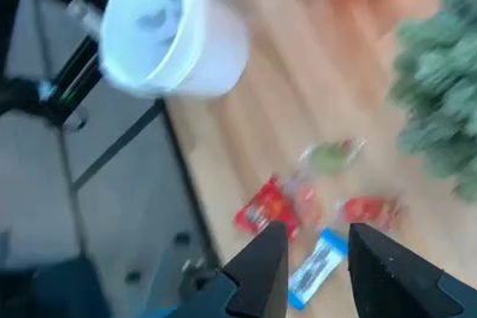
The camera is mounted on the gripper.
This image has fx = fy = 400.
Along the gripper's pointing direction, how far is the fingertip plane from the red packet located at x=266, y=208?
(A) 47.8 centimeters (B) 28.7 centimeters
B
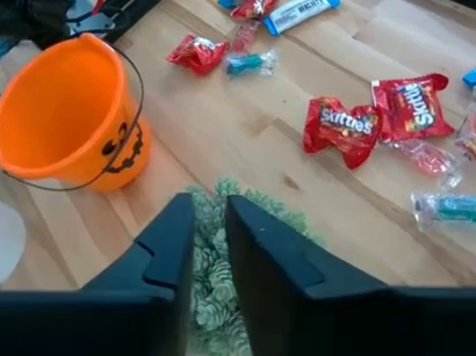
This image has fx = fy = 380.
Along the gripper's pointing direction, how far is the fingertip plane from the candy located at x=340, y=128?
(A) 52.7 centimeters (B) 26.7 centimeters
B
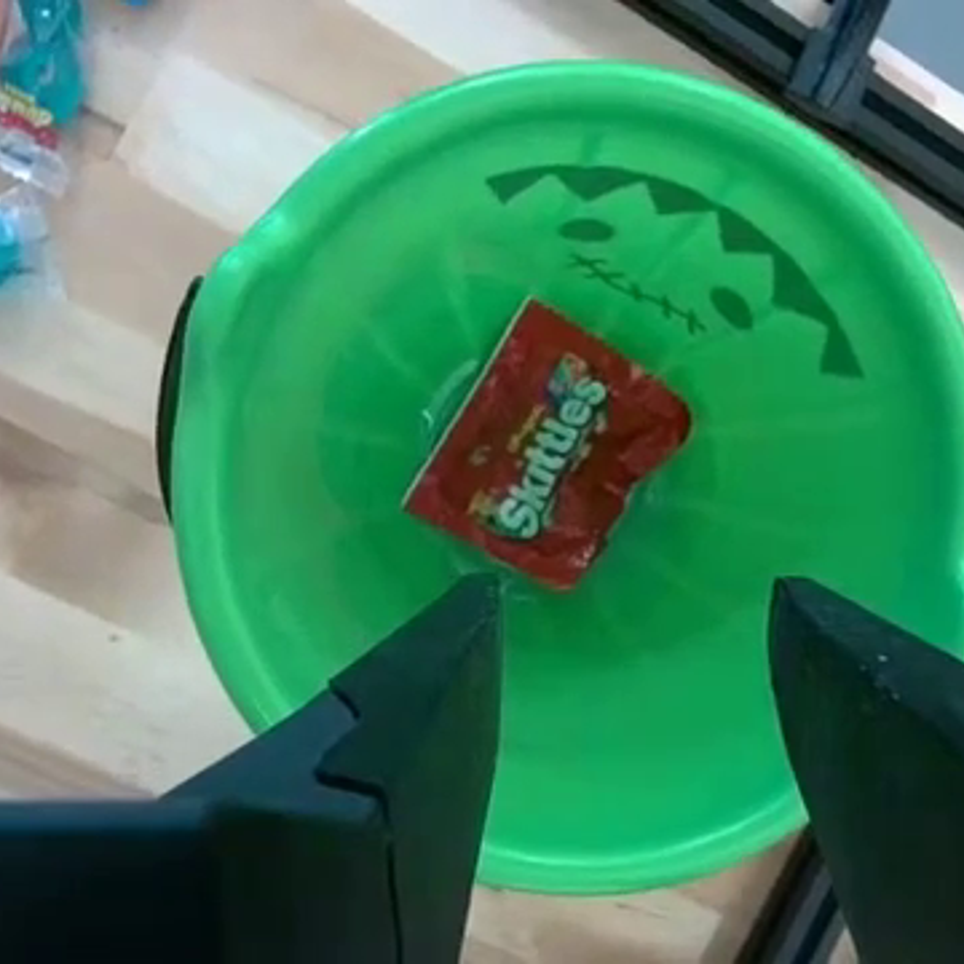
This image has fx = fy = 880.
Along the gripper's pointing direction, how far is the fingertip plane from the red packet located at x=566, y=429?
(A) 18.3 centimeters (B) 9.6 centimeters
A
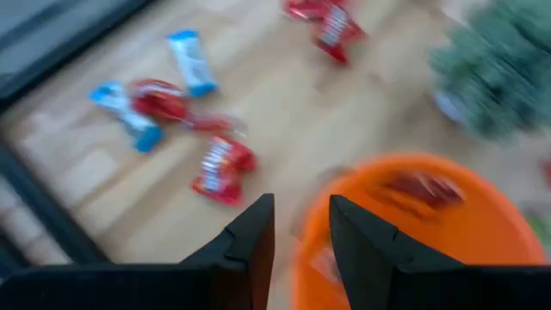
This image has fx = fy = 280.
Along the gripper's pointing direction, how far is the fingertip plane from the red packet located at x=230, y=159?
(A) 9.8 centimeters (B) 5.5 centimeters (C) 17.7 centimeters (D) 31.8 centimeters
C
